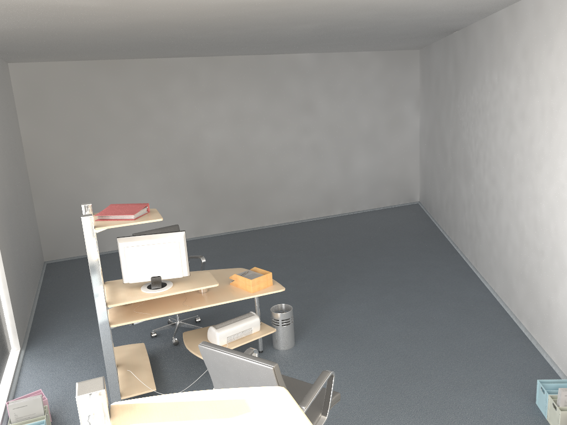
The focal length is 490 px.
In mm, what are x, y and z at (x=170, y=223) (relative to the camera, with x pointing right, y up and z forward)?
(-1890, -190, 8237)

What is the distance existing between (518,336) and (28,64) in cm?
713

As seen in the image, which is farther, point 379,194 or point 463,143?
point 379,194

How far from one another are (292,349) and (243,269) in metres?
0.87

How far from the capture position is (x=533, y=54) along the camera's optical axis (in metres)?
4.19

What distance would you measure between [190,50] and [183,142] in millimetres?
1721

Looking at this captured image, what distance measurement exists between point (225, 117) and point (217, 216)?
5.60ft

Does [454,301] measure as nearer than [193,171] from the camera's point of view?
Yes

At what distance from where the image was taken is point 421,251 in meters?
7.05

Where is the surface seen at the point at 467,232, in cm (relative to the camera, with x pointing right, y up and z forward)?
(244, -27, 652)

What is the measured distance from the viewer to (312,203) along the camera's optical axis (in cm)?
915

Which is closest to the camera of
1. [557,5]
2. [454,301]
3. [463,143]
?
[557,5]

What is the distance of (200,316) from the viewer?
539 centimetres

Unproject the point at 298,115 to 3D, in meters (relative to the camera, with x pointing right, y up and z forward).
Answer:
(0.27, 1.71, 8.71)

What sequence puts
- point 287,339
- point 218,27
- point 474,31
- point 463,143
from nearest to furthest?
point 287,339
point 218,27
point 474,31
point 463,143

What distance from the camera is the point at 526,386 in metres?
3.77

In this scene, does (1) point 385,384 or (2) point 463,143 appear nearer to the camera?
(1) point 385,384

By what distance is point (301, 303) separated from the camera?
5.55 meters

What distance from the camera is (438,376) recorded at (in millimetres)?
3978

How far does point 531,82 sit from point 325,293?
3073 millimetres

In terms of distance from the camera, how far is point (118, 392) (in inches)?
146

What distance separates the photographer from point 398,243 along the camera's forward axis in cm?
747

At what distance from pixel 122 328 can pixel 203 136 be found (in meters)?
3.88
